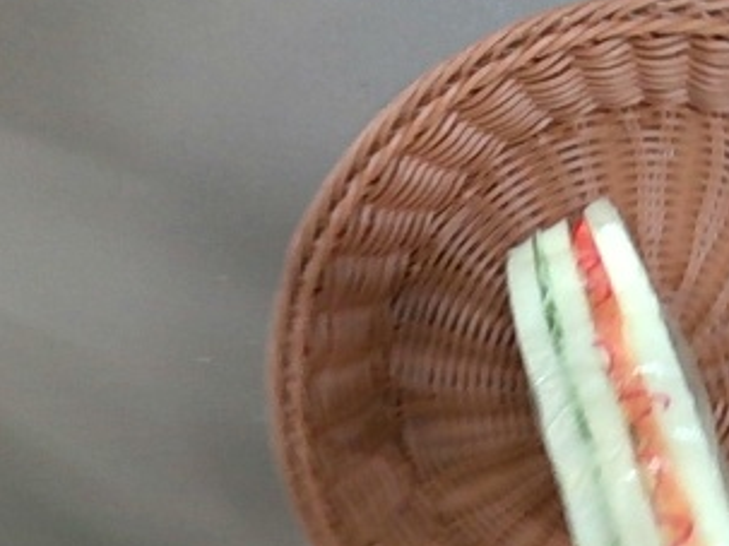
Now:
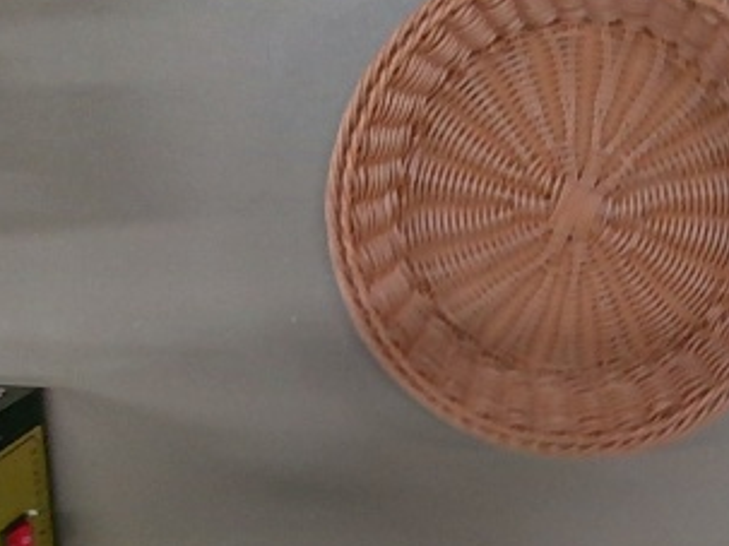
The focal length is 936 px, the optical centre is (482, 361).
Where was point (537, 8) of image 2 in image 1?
[719, 87]
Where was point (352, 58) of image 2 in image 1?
[426, 42]
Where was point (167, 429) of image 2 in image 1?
out of view
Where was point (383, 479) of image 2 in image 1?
out of view
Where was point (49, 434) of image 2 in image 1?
out of view
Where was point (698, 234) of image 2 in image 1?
out of view
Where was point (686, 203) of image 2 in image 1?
out of view
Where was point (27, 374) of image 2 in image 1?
out of view
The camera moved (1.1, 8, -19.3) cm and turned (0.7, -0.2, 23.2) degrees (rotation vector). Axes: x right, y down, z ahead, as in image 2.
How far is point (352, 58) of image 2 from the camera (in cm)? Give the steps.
In image 1: (426, 42)
Lens distortion: small
With the camera's turn undone = (426, 42) rotated by (-0.7, 0.2, -23.2) degrees = (311, 101)
Parallax in y = 101 - 58 = 43 px
Pixels from centre = 101 - 361 = -260 px
Depth = (focal length * move down - pixels from centre * move ahead) / parallax = (936 * 8 - (-260) * (-19.3)) / 43 = (7488 - 5018) / 43 = 2470 / 43 = 57.4 cm
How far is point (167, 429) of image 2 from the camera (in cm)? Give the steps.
In image 1: out of view, so can't triangulate
Estimated depth ~ 63.0 cm
